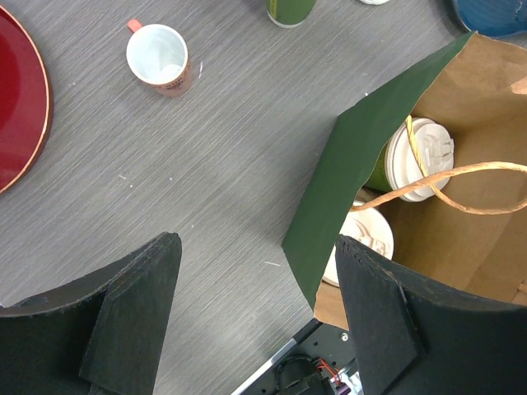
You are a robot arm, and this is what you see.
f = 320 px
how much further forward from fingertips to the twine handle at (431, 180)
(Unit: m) Approx. 0.065m.
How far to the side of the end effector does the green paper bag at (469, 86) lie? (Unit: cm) Right: 16.8cm.
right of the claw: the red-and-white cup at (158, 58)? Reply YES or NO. NO.
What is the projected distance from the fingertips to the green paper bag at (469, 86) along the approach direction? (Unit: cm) Approx. 14.8cm.
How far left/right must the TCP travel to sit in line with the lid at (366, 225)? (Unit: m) Right: 0.105m.
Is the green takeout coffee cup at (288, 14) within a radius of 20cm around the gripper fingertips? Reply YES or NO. NO.
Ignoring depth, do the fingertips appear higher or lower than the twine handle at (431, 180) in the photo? Lower.
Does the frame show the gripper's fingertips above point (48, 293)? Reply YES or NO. YES.
